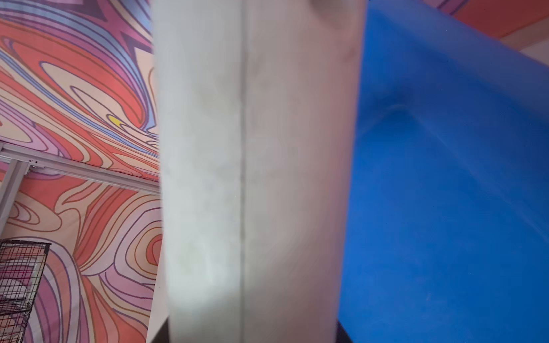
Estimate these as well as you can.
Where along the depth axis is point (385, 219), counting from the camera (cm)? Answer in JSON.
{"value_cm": 25.8}
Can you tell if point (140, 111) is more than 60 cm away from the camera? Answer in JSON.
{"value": false}
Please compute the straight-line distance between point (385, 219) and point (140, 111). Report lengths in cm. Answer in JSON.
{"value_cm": 42.4}
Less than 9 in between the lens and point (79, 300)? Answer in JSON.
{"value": false}
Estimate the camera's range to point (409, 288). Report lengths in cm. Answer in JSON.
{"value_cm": 22.6}
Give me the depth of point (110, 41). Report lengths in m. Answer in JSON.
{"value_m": 0.271}
